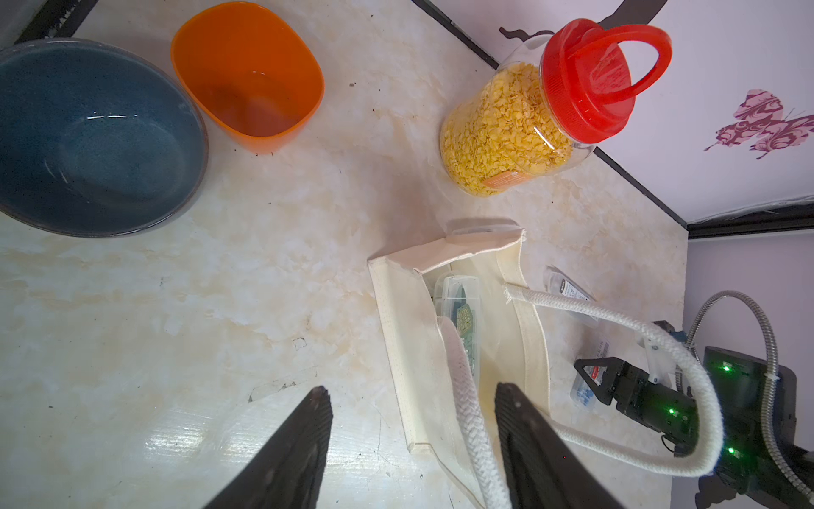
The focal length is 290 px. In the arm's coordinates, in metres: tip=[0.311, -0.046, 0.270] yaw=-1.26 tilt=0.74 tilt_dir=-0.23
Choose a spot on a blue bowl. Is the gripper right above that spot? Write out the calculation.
Blue bowl: pixel (88, 141)
Spot straight below the gripper: (313, 324)
Offset right in the image ≈ -0.201 m
Offset up in the image ≈ 0.160 m
Image right, in the arm's axes = (cos(yaw), sin(yaw)) = (cos(-1.26), sin(-1.26)) = (0.306, -0.952)
Image up, in the arm's axes = (-sin(yaw), cos(yaw)) = (0.952, 0.306)
Move = offset right × image right + offset up × image up = -0.201 × (0.306, -0.952) + 0.160 × (0.952, 0.306) = (0.091, 0.240) m
Goal = tip + move = (0.311, -0.046) + (0.091, 0.240) = (0.402, 0.194) m
Distance to move = √(0.091² + 0.240²) = 0.257 m
Lined up (within 0.02 m)? 0.257 ≥ 0.02, so no
